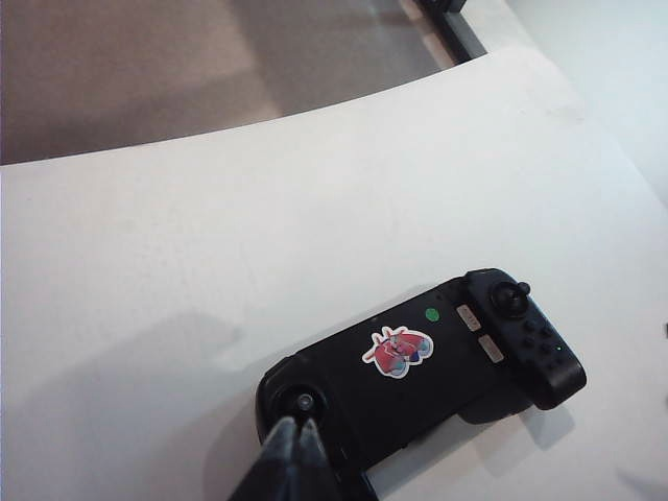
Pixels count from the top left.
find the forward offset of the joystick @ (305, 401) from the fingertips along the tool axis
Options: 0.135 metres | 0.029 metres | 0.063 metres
0.135 metres
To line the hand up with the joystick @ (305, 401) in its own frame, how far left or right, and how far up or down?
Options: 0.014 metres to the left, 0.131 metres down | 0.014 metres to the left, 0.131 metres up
0.014 metres to the left, 0.131 metres down
